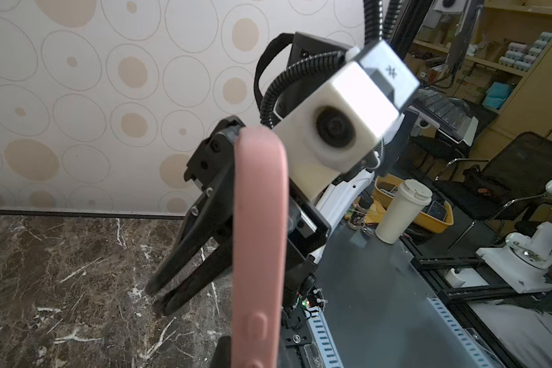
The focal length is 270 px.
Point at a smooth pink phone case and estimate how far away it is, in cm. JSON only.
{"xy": [255, 138], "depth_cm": 5.8}
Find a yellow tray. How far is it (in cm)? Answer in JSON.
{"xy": [431, 223], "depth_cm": 115.4}
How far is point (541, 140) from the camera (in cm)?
211.4
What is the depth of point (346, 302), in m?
0.637
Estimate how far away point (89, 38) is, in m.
0.512
